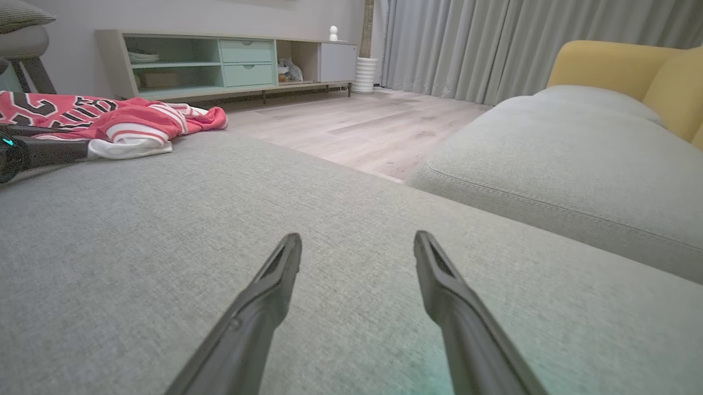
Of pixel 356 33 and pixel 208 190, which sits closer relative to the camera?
pixel 208 190

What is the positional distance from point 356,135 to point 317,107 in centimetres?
85.5

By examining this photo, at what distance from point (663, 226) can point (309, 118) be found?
6.520ft

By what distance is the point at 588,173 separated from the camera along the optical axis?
384 mm

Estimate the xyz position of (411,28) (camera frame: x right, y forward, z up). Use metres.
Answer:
(0.717, 3.433, 1.999)

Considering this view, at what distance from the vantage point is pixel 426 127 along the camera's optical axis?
2.06 meters

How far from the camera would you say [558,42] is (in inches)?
104.35

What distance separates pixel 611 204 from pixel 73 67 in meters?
2.41

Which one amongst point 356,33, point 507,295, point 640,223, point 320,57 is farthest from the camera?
point 356,33

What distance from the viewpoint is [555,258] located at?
0.18 meters

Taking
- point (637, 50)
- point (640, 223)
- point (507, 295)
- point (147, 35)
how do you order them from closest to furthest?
point (507, 295), point (640, 223), point (147, 35), point (637, 50)

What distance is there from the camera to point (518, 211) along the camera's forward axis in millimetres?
371

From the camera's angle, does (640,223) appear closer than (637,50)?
Yes

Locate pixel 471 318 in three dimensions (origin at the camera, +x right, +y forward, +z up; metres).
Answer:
(0.031, 0.070, -0.031)

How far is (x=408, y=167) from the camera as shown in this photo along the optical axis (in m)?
1.35

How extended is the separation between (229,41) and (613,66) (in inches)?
102.15

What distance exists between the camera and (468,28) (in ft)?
10.11

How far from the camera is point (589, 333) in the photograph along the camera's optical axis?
119 millimetres

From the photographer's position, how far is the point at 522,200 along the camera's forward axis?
0.37 meters

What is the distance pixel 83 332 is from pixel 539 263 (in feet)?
0.76

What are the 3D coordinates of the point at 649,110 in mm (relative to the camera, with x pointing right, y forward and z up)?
(1389, 1257, 410)

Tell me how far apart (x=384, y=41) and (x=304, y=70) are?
1548 millimetres

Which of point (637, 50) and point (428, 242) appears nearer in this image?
point (428, 242)
